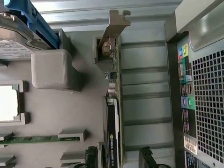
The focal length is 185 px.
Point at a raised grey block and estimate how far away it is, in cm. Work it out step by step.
Position in the image: (50, 69)
Opposite edges: (54, 49), (55, 89)
Apparent span = √((55 − 54)² + (89 − 49)²) = 40 px
Real span ≈ 3.0 cm
Depth = focal length × real span / apparent span = 185 × 3.0 / 40 = 13.9 cm
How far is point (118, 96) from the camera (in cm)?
20.4
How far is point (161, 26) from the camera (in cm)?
28.3
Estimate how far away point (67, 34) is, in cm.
27.8
